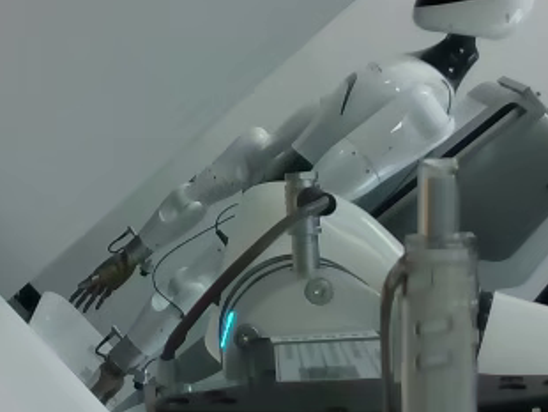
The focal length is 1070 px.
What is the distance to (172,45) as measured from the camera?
2.574ft

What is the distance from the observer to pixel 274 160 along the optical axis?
223.3 cm

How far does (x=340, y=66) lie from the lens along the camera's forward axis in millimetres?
2671

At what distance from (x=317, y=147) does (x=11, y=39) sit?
4.460 feet

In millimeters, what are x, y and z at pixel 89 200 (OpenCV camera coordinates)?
(-140, -4, 813)

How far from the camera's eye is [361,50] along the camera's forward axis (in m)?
2.662

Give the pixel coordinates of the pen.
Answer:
[432, 342]

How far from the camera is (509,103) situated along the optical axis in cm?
209.4

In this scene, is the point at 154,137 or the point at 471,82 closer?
the point at 154,137

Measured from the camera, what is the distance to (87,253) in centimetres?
276.8

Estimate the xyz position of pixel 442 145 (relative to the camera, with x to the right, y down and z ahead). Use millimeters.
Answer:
(320, -115, 2123)

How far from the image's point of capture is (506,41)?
8.694 feet

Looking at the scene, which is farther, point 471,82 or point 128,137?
point 471,82

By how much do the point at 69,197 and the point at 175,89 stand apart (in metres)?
0.116

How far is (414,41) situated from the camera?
8.705 feet

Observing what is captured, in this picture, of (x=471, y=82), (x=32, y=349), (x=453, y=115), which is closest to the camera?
(x=32, y=349)

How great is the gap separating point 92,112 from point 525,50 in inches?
79.68

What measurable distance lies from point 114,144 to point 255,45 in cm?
12.8
